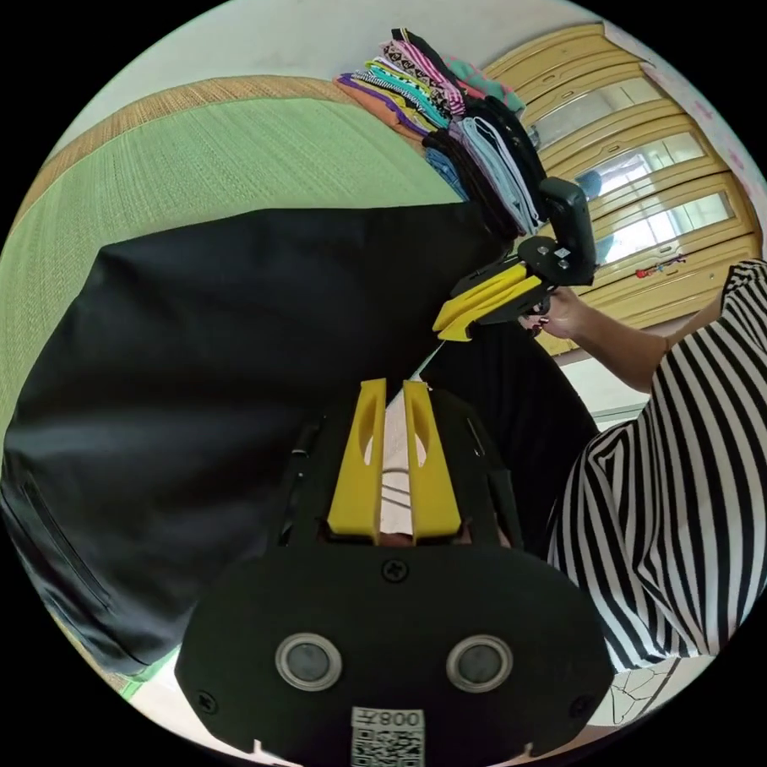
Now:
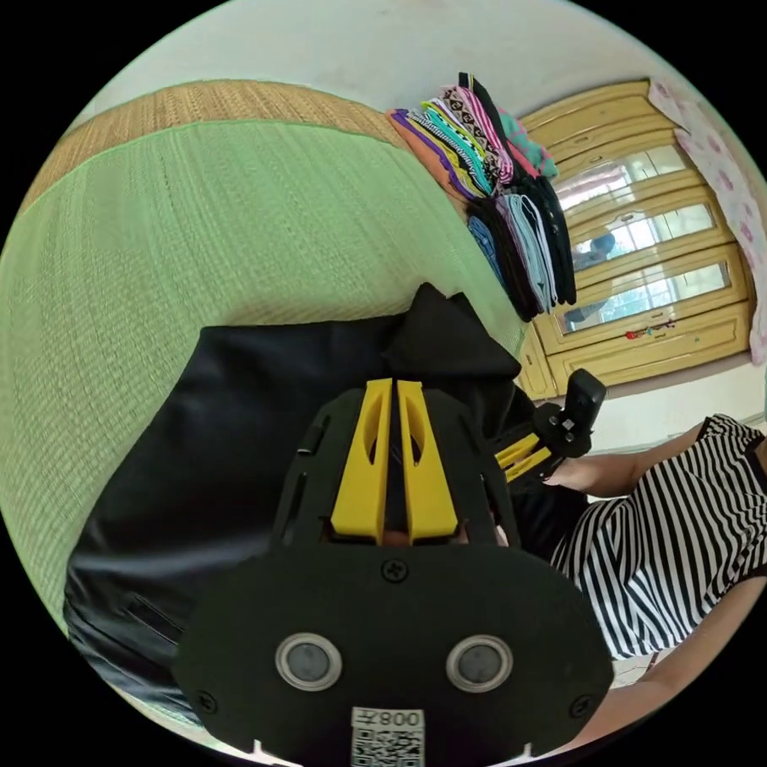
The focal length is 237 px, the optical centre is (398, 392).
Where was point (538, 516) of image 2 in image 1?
[532, 450]
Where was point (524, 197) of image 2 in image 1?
[477, 118]
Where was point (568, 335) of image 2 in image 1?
hidden
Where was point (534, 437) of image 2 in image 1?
moved
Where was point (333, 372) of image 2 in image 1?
[207, 252]
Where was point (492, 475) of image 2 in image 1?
on the gripper
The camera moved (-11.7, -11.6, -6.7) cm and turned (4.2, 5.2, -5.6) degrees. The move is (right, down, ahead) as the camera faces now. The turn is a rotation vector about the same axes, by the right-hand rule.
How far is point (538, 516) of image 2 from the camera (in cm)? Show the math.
Same point in image 1: (532, 450)
Lens distortion: too large to triangulate
Depth ≈ 36.7 cm
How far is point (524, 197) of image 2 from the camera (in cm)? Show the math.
Same point in image 1: (477, 118)
Lens distortion: too large to triangulate
Depth ≈ 47.6 cm
